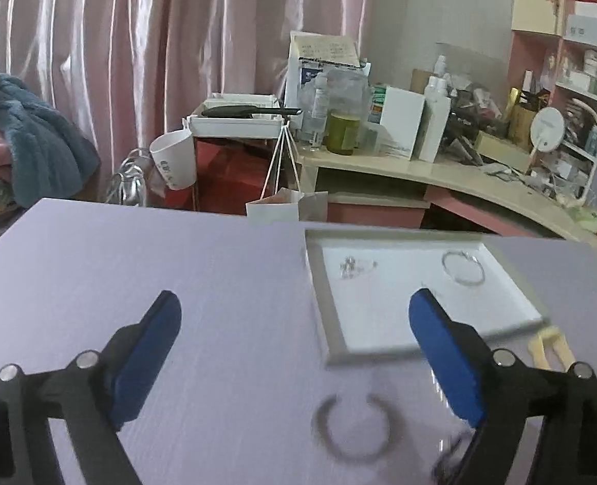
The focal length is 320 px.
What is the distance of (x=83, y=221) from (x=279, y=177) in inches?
18.90

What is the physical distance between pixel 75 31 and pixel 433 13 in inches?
50.44

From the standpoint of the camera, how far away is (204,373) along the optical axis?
24.7cm

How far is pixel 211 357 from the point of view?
26.1 cm

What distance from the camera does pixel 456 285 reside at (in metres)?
0.376

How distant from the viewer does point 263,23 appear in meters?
0.831

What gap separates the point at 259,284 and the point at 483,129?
41.89 inches

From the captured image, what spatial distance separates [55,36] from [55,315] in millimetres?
1083

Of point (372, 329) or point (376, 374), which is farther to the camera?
point (372, 329)

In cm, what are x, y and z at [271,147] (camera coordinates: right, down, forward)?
(-6.1, -21.4, 69.2)

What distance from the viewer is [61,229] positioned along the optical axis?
36.6 cm

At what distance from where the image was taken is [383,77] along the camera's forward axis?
100.1cm

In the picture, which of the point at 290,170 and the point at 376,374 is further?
the point at 290,170

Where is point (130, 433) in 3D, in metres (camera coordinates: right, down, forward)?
(-0.126, 0.151, 0.185)

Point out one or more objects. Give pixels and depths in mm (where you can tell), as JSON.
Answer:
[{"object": "cuff", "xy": [357, 429], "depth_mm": 219}, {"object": "white paper bag", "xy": [287, 205], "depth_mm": 674}, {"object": "tray", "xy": [323, 303]}]

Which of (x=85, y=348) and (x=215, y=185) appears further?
(x=215, y=185)

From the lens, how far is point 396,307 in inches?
13.28

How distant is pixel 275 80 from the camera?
941 millimetres
